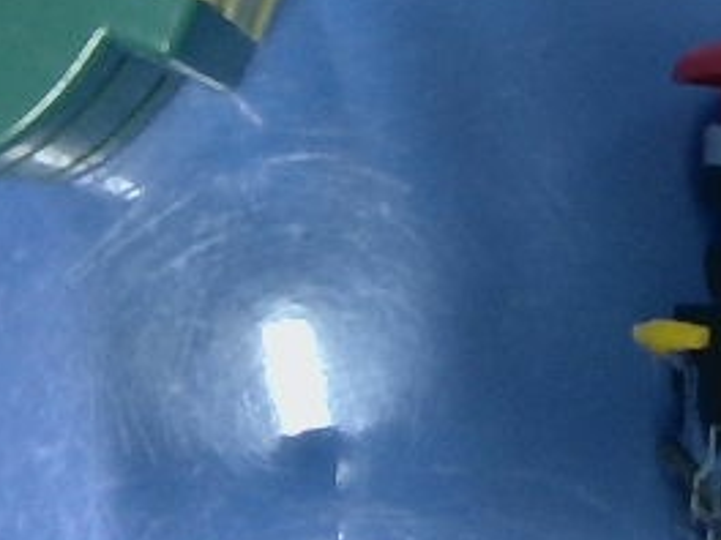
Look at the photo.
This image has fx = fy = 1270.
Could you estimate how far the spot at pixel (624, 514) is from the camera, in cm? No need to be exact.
20 cm from the camera.
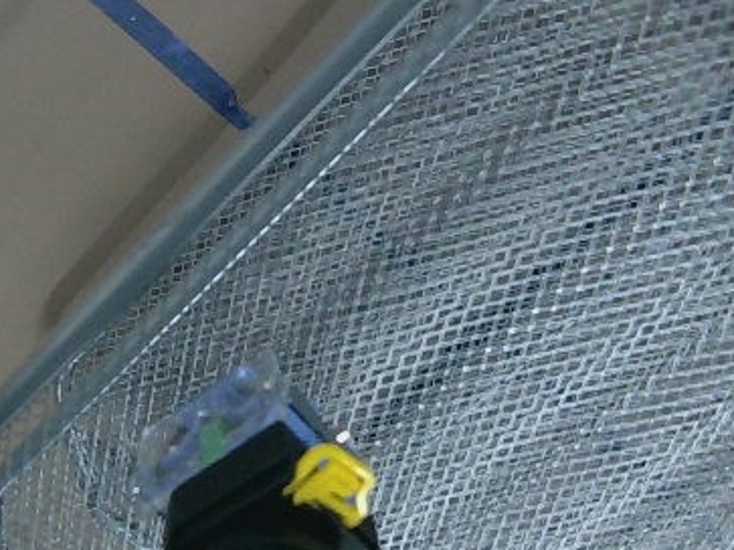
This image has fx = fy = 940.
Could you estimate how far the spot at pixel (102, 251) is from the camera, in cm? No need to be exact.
33 cm from the camera.
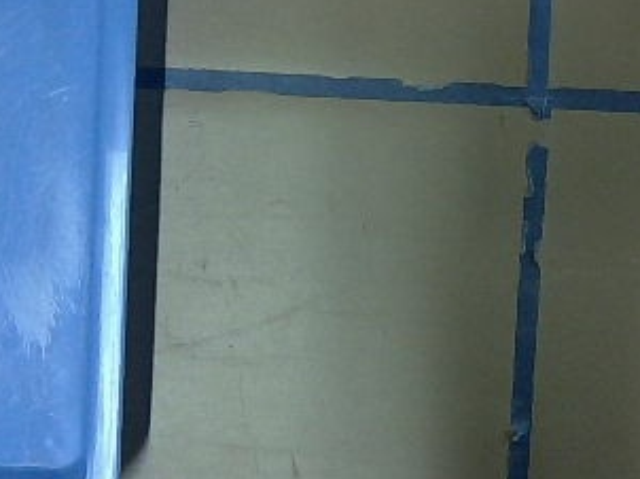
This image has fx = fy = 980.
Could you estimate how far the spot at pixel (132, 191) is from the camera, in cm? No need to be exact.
46 cm from the camera.
